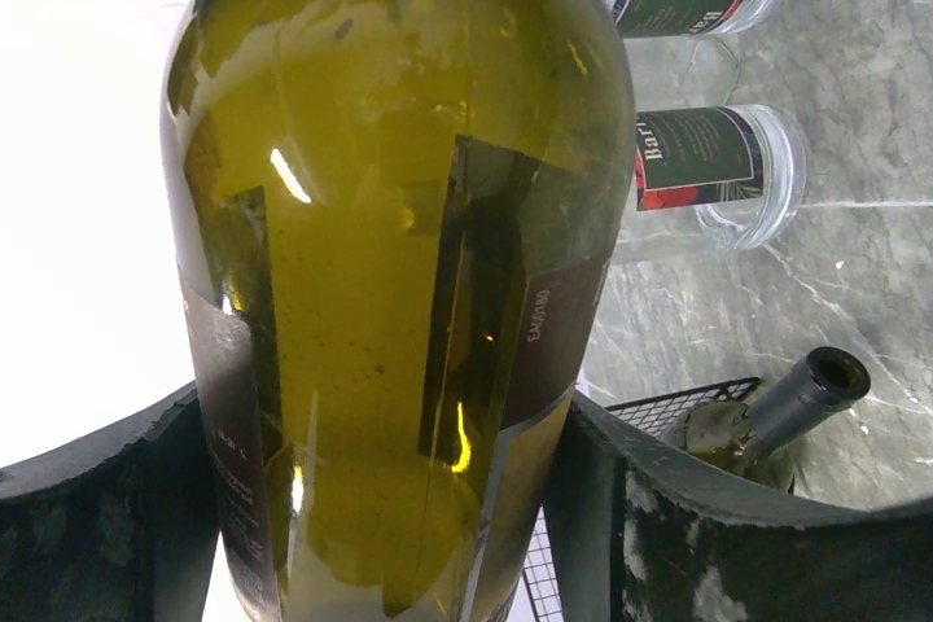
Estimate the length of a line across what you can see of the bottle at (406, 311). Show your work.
True size ≈ 6.3 cm
Edges: (185, 311), (594, 311)
Size in the image = 594 − 185 = 409 px
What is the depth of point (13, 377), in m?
0.586
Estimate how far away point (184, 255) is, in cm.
8.1
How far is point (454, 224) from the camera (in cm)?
7.0
